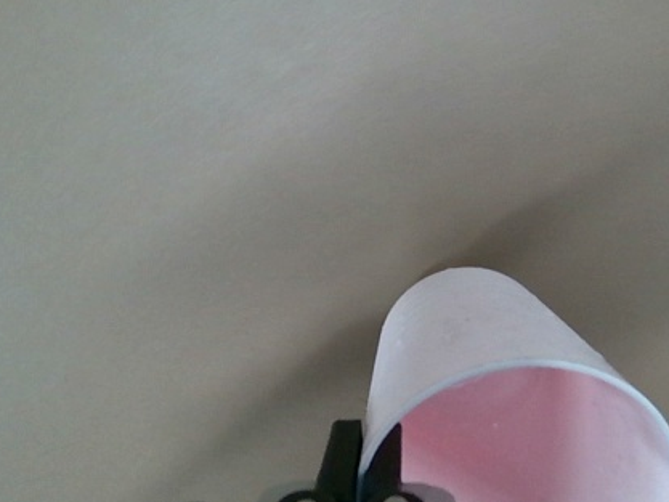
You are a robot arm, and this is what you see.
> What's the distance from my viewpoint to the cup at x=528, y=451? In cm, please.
I'd say 18.7 centimetres.
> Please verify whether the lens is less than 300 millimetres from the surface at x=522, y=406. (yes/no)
yes
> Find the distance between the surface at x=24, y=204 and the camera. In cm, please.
The depth is 22.8 centimetres.
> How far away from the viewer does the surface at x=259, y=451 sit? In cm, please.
The camera is 24.9 centimetres from the surface at x=259, y=451.
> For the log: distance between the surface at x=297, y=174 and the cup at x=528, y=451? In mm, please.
~120 millimetres
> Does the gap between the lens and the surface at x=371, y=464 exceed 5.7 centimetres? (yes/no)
yes
